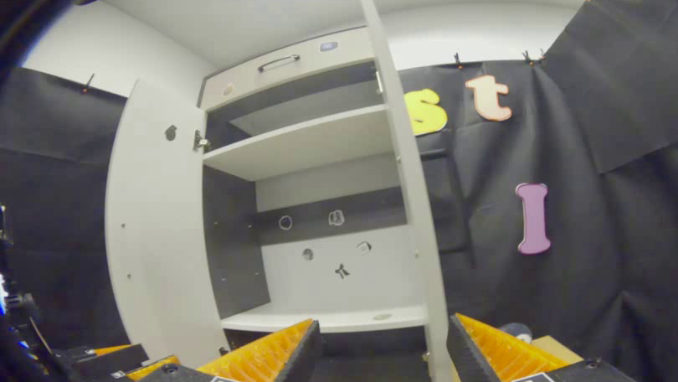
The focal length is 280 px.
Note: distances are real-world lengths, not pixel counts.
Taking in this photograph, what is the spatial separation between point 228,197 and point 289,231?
0.730 ft

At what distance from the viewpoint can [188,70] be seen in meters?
1.81

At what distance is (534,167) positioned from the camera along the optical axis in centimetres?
81.1

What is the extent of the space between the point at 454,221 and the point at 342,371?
2.237ft

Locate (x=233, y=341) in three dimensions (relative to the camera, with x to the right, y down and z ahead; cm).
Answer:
(-28.1, 41.2, 54.0)

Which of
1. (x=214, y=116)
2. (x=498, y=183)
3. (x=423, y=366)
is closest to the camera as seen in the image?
(x=423, y=366)

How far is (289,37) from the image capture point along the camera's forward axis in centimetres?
198.7

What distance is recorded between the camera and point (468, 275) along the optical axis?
84.6 cm

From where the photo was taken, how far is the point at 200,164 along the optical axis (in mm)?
599

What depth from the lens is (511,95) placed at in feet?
2.99

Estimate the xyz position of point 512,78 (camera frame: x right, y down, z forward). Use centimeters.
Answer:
(74.9, -60.7, 92.9)

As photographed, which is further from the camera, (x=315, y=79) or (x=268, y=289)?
(x=268, y=289)

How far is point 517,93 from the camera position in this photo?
2.962 feet

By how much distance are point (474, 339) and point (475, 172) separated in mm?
918

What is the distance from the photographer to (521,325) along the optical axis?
0.43 meters

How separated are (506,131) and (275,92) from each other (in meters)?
0.85

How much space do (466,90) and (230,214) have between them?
1.06 meters

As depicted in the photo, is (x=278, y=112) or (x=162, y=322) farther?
(x=278, y=112)

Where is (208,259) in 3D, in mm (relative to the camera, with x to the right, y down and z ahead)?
(-318, 175, 573)

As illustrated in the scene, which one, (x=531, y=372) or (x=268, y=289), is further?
(x=268, y=289)

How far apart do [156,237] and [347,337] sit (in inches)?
25.88

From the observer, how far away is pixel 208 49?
6.197 feet

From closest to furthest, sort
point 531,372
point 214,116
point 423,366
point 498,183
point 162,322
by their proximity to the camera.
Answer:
point 531,372, point 162,322, point 423,366, point 214,116, point 498,183
